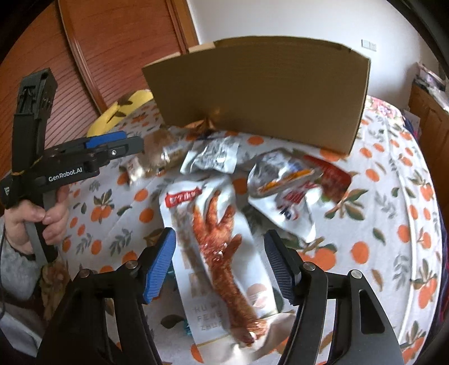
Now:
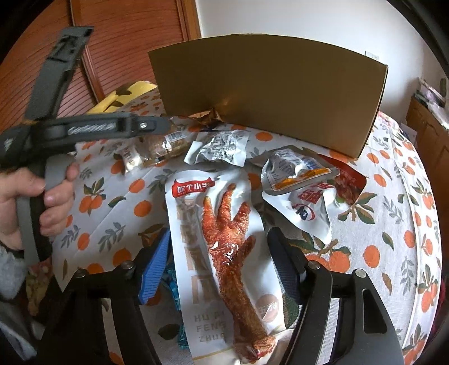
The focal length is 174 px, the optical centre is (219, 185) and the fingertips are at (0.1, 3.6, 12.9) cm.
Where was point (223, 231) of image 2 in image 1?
[212, 232]
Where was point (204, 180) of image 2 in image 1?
[193, 189]
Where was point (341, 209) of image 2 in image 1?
[327, 207]
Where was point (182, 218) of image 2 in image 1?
[177, 225]
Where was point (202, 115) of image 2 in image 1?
[197, 125]
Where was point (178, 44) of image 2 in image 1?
[169, 59]
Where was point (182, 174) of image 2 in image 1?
[174, 186]
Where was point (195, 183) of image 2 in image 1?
[185, 193]
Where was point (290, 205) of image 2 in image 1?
[275, 206]
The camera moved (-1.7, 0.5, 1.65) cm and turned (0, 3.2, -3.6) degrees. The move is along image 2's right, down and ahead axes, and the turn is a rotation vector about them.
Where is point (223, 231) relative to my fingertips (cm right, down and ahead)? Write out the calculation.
Match in image 1: (212, 232)
Lens distortion: small
Corrected for the turn = (212, 232) rotated by (0, -3.2, 3.6) degrees = (199, 231)
Parallax in x = 199 − 223 = -24 px
Pixels from centre = 199 − 219 = -20 px
Depth = (focal length × move right − pixels from centre × move ahead) / parallax = (174 × (-1.7) − (-20) × 1.65) / (-24) = (-295.8 − (-33)) / (-24) = -262.8 / (-24) = 11.0 cm
Right of the camera = (x − centre x) × depth / focal length = (223 − 219) × 11.0 / 174 = 0.3 cm
Down from the camera = (y − centre y) × depth / focal length = (231 − 185) × 11.0 / 174 = 2.9 cm
From the fingertips = (right, down, depth) − fingertips = (0.3, 2.9, 11.0) − (0.1, 3.6, 12.9) = (0.2, -0.7, -1.9) cm
If I closed now, would that point be between the fingertips? maybe
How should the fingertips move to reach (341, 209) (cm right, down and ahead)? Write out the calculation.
Match in image 1: (327, 207)
Lens distortion: too large to triangulate
Depth ≈ 11.6 cm
Right of the camera ≈ 10.1 cm
Down from the camera ≈ 1.9 cm
From the fingertips = (right, down, depth) − fingertips = (10.1, 1.9, 11.6) − (0.1, 3.6, 12.9) = (10.0, -1.7, -1.3) cm
If I closed now, would that point be between the fingertips? no
